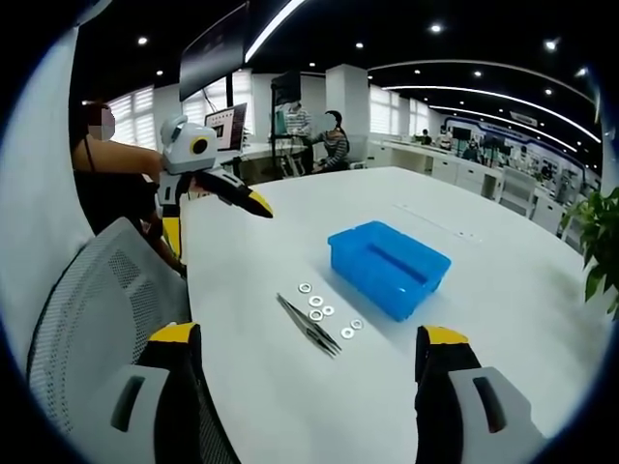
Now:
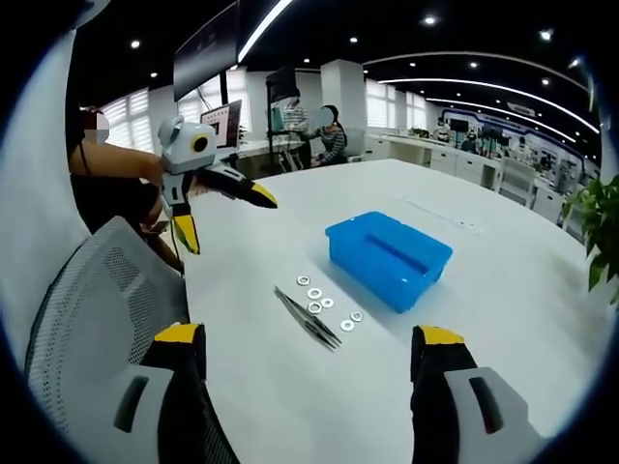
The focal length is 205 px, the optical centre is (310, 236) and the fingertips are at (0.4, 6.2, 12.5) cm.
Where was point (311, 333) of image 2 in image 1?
[312, 340]
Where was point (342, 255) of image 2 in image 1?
[343, 264]
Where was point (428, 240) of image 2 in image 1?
[427, 250]
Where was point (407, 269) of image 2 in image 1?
[406, 278]
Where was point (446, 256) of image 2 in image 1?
[444, 267]
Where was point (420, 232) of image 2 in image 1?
[419, 242]
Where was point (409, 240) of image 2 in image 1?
[409, 250]
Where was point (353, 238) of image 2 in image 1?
[354, 247]
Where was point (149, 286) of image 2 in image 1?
[151, 287]
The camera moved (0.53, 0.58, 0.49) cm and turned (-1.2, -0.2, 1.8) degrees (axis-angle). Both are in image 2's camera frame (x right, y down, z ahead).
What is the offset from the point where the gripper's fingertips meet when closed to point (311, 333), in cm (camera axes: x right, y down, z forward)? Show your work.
Match in image 1: (312, 340)
Lens distortion: small
Without the rotation = (312, 340) rotated by (1.2, 0.2, -1.8) degrees = (316, 335)
Shift in x = 316 − 311 = 5 px, too small to triangulate
Estimated depth ≈ 21.4 cm
Right of the camera ≈ 0.1 cm
Down from the camera ≈ 11.1 cm
From the fingertips = (right, down, depth) − fingertips = (0.1, 11.1, 21.4) − (0.4, 6.2, 12.5) = (-0.3, 4.9, 8.9) cm
Between the fingers? no
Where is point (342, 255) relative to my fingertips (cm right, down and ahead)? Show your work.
Match in image 1: (343, 264)
Lens distortion: small
Without the rotation = (343, 264) rotated by (1.2, 0.2, -1.8) degrees = (344, 259)
Shift in y = 259 − 255 = 4 px, too small to triangulate
Estimated depth ≈ 29.6 cm
Right of the camera = (x − centre x) × depth / focal length = (342 − 310) × 29.6 / 205 = 4.6 cm
Down from the camera = (y − centre y) × depth / focal length = (255 − 236) × 29.6 / 205 = 2.7 cm
From the fingertips = (right, down, depth) − fingertips = (4.6, 2.7, 29.6) − (0.4, 6.2, 12.5) = (4.2, -3.5, 17.1) cm
Between the fingers? no
